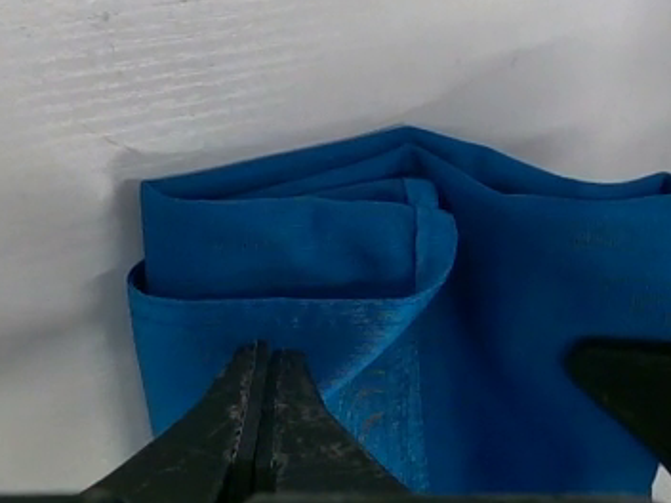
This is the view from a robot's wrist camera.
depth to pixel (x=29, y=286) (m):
0.156
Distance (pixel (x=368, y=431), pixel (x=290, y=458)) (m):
0.115
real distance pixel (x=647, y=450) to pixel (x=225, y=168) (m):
0.123
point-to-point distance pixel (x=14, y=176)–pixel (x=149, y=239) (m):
0.030
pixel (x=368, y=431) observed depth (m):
0.198
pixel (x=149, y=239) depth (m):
0.158
